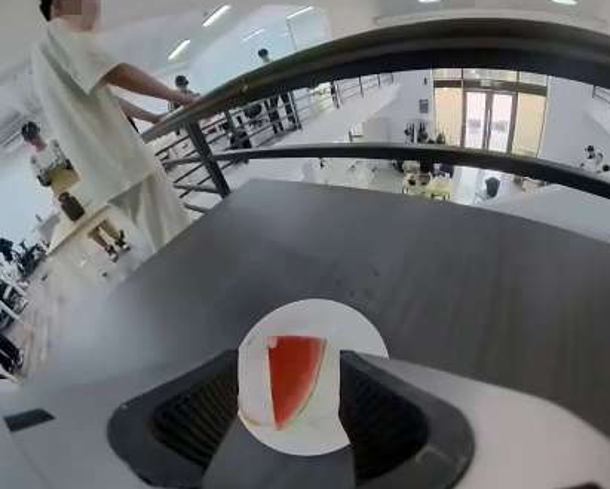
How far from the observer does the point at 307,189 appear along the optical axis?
44.4cm

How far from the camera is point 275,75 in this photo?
1.265 feet

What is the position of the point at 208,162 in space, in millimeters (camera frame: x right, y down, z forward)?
(-400, -345, 865)

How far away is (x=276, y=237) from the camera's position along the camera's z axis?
36.2 centimetres

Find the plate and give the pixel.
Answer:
(321, 327)

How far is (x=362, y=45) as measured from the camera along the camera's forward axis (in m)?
0.267

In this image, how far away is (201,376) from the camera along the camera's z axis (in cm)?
6.8

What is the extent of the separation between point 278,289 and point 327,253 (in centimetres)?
8.2

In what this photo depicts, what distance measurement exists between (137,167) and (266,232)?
58.0 centimetres

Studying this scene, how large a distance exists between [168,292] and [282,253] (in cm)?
20.3

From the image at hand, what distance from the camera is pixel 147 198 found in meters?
0.658

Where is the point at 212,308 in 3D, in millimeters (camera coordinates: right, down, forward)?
(-124, 87, 283)

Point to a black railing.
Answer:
[524,51]

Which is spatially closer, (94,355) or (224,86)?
(94,355)

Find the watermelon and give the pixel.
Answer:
[293,378]

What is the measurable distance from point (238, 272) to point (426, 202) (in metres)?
0.304

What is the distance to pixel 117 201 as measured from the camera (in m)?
0.639

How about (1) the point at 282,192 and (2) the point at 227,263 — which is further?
(1) the point at 282,192

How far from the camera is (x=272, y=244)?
351mm

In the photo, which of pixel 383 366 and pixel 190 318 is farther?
pixel 190 318
